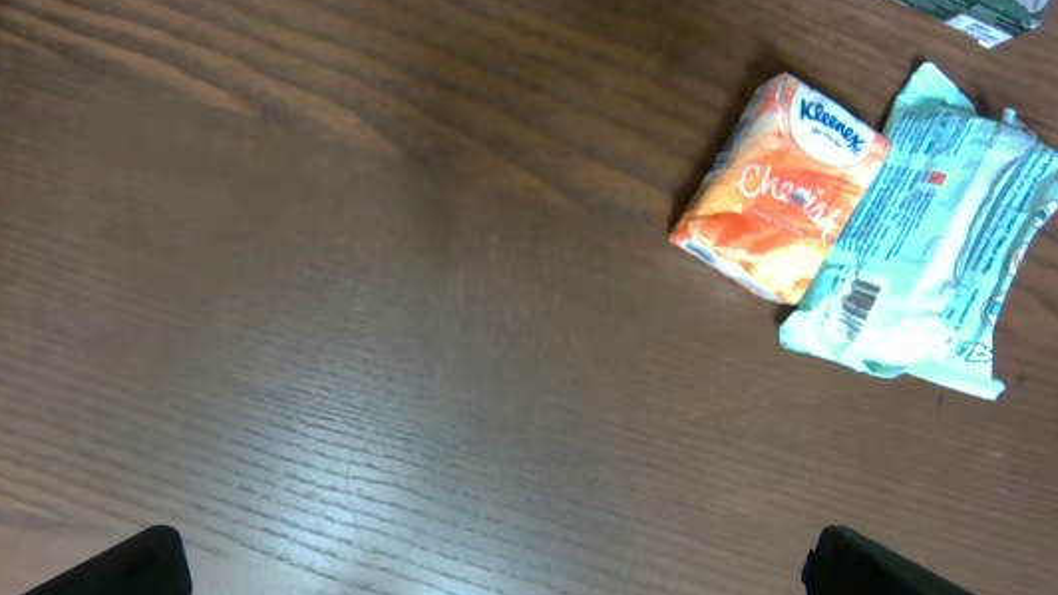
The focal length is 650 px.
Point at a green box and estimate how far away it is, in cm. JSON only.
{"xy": [993, 6], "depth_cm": 24.8}
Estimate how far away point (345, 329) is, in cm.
26.4
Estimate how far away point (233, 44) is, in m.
0.25
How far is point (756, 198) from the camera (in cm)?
24.3
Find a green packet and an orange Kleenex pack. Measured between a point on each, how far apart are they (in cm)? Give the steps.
Green packet: pixel (895, 315), depth ~ 24.8 cm
Orange Kleenex pack: pixel (802, 156), depth ~ 24.0 cm
Offset in the image plane ~ 7.2 cm
Depth offset = 24.8 - 24.0 = 0.8 cm
Distance = sqrt(offset in the image plane**2 + depth offset**2) = sqrt(7.2**2 + 0.8**2) = 7.2 cm
